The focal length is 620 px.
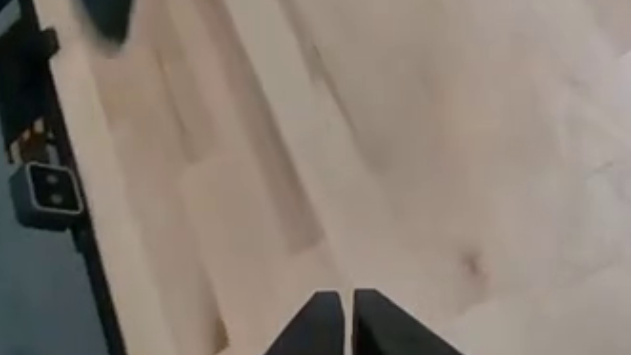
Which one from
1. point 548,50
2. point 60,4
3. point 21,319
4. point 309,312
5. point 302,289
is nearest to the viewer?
point 309,312

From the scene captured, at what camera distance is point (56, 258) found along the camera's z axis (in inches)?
68.07

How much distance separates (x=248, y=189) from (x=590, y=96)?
0.702 feet

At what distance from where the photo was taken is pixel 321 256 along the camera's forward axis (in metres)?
0.380

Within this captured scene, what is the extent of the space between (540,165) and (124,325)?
311 millimetres

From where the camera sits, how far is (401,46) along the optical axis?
38.1 cm

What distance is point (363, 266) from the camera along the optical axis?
0.366m

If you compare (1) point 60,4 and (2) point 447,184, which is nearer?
(2) point 447,184

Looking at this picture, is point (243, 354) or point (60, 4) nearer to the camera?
point (243, 354)

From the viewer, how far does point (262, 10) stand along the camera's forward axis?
44.1cm

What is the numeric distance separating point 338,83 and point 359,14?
4.6cm

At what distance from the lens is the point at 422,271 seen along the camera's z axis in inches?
13.67

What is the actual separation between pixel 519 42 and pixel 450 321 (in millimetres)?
156

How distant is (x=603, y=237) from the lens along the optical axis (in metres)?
0.306

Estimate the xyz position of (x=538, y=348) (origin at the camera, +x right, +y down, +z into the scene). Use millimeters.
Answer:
(111, 86, 310)

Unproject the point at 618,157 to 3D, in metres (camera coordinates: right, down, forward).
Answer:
(0.148, -0.009, 0.310)

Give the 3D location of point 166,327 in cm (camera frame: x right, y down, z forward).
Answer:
(-10.7, 10.7, 43.0)

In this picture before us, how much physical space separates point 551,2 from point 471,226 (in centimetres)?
12.7

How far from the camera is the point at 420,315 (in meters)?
0.343

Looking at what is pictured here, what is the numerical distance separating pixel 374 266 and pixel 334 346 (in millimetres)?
286

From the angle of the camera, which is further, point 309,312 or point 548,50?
point 548,50

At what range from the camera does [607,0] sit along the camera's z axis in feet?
1.075

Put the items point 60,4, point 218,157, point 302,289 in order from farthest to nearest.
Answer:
point 60,4 > point 218,157 > point 302,289
